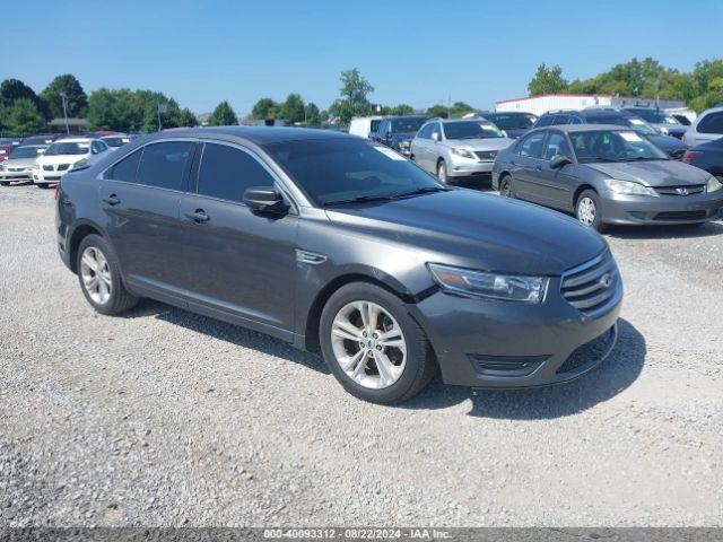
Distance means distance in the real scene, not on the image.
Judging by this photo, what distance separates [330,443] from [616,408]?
1.67 metres

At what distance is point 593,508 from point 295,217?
2.44 m

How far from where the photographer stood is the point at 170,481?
3.37 meters

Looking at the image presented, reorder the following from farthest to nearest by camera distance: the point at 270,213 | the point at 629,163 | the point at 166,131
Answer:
the point at 629,163 → the point at 166,131 → the point at 270,213

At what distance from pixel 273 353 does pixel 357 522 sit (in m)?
2.20

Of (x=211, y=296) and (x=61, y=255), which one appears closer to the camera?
(x=211, y=296)

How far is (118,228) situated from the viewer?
566 centimetres

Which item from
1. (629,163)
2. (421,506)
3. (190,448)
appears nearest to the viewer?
(421,506)

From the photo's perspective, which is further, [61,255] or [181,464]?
[61,255]

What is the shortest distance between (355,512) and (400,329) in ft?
3.72

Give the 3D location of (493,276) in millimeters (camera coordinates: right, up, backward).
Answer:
(714, -28, -3744)

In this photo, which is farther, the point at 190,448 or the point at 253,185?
the point at 253,185

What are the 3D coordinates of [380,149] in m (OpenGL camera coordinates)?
(0.15, 0.98, -5.56)

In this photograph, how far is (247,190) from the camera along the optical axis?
4520 mm

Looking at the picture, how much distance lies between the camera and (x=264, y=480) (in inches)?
132

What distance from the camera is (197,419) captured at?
13.2 feet

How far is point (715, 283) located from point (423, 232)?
4.05 metres

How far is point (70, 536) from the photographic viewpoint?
116 inches

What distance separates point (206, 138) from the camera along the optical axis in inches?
207

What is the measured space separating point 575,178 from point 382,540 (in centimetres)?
780

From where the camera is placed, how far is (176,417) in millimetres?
4062

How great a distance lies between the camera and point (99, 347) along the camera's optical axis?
532 centimetres

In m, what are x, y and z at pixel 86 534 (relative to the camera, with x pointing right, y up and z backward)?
(-1.18, -1.13, -2.97)
